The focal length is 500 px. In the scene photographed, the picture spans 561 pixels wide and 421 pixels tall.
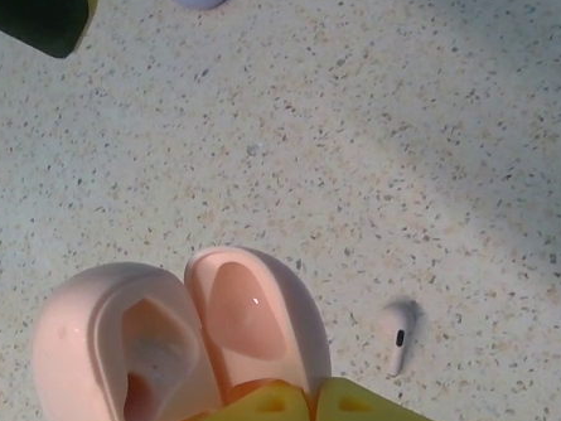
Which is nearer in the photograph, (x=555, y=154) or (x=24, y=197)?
(x=555, y=154)

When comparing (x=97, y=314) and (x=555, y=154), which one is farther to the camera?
(x=555, y=154)

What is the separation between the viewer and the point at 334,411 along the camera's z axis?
0.076 metres

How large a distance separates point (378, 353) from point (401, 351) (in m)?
0.017

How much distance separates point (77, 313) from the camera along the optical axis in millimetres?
86

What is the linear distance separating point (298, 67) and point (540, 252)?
16.6cm

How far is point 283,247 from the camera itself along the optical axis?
26.6 centimetres

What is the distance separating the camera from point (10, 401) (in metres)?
0.294

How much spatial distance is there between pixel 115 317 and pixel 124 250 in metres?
0.219

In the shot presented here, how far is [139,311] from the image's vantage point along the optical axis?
9.4cm

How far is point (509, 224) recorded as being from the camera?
0.766ft

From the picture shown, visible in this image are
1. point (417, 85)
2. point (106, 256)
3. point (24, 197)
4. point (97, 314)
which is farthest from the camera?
point (24, 197)

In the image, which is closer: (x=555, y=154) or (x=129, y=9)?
(x=555, y=154)

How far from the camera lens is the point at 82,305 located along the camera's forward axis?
8.7cm

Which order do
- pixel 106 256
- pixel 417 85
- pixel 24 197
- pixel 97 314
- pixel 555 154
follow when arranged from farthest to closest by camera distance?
pixel 24 197
pixel 106 256
pixel 417 85
pixel 555 154
pixel 97 314

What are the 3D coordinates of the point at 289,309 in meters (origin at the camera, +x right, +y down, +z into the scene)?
(0.002, 0.018, 0.088)

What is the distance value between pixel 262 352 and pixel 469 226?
17.8cm

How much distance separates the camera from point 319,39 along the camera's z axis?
0.958 feet

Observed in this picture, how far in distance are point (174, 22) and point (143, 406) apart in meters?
0.289

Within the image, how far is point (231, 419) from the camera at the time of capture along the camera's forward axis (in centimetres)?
7.5

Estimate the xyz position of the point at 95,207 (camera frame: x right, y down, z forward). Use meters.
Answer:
(-0.114, -0.002, 0.311)

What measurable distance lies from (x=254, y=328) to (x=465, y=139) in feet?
0.644

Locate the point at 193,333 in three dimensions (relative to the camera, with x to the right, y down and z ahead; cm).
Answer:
(-1.7, 2.4, 9.8)
